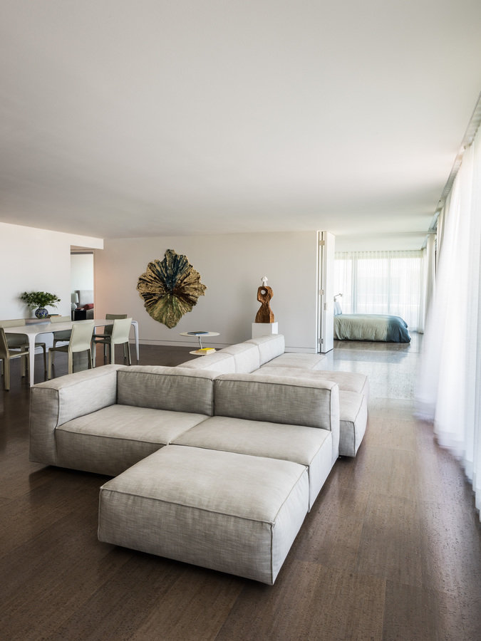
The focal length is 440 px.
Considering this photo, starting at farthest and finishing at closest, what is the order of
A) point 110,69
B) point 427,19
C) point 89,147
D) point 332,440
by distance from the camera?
point 89,147 → point 332,440 → point 110,69 → point 427,19

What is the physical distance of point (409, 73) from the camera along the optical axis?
230 cm

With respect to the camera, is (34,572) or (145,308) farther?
(145,308)

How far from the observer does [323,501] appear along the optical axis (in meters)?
2.40

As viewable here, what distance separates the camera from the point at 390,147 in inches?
137

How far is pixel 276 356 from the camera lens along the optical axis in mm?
5062

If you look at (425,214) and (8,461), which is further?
(425,214)

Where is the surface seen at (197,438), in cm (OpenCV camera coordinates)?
(-23, 64, 241)

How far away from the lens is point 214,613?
5.02 feet

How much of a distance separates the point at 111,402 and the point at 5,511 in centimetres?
98

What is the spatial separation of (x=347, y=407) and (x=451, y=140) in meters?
2.14

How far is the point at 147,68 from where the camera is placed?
87.4 inches

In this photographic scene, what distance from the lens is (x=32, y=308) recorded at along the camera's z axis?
778cm

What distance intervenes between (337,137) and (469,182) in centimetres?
100

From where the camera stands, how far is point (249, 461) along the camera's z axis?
205cm

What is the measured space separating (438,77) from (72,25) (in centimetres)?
182

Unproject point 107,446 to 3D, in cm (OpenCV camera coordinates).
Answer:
(-77, 73, 254)

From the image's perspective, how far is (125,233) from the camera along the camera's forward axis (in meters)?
8.80

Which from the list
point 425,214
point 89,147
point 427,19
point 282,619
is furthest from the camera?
point 425,214

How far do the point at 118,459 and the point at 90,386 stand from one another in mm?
603

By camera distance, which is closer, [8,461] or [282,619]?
[282,619]

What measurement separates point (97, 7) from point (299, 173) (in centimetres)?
276

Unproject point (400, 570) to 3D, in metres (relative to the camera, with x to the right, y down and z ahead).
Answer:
(0.64, 1.00, 1.77)
